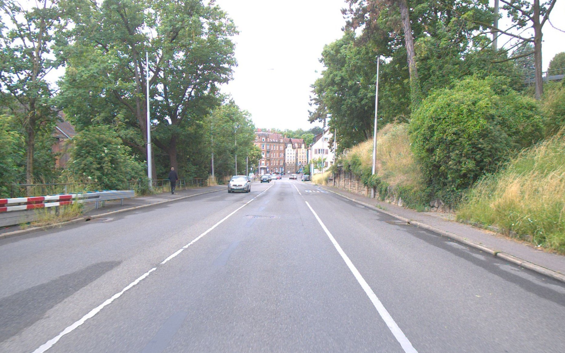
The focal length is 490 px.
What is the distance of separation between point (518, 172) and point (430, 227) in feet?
13.8

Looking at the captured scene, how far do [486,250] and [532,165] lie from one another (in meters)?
8.51

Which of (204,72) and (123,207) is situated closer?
(123,207)

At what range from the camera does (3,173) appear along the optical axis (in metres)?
15.2

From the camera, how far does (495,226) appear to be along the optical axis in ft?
43.3

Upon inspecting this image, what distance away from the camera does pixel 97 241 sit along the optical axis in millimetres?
11073

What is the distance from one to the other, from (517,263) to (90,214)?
13764 millimetres

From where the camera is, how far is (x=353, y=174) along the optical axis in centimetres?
4067

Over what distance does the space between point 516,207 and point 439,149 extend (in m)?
7.43

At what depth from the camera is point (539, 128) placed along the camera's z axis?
1966cm

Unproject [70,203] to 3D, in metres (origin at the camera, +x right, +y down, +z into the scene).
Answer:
(-6.99, 0.85, 16.33)

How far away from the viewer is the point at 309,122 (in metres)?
77.7

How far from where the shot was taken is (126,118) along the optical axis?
127 feet

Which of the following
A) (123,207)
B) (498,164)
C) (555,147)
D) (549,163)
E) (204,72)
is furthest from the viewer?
(204,72)

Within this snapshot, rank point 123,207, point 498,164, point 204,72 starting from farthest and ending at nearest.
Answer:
point 204,72
point 123,207
point 498,164

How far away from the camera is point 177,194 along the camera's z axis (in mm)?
34522

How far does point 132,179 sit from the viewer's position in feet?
101

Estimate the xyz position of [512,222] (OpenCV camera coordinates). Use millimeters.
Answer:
(5779, 1112, 12280)

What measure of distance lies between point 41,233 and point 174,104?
30350mm

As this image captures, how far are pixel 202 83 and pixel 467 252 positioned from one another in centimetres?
3308

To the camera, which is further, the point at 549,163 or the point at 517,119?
the point at 517,119

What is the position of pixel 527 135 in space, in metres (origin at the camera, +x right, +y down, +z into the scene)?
(10.03, -1.60, 19.98)
